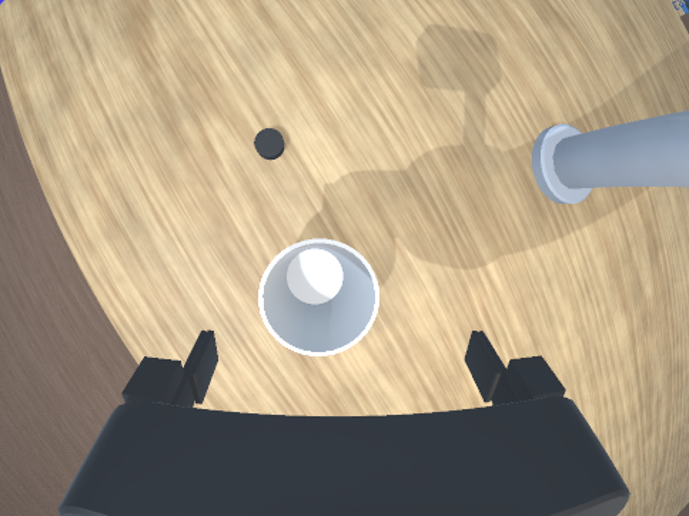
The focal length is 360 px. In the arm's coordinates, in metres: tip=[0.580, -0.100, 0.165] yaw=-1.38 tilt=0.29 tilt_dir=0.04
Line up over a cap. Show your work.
Cap: pixel (270, 144)
Spot straight below the gripper: (319, 267)
Error right in the picture ≈ -0.045 m
Error up in the picture ≈ 0.113 m
Picture right, in the arm's axes = (cos(yaw), sin(yaw)) = (cos(-1.38), sin(-1.38)) = (0.190, -0.982)
Picture up, in the arm's axes = (-sin(yaw), cos(yaw)) = (0.982, 0.190)
Move = error right × picture right + error up × picture up = -0.045 × (0.190, -0.982) + 0.113 × (0.982, 0.190) = (0.102, 0.066) m
Goal = tip + move = (0.580, -0.100) + (0.102, 0.066) = (0.682, -0.034) m
Distance to move = √(0.102² + 0.066²) = 0.121 m
Lined up to begin with (within 0.02 m)? 0.121 ≥ 0.02, so no
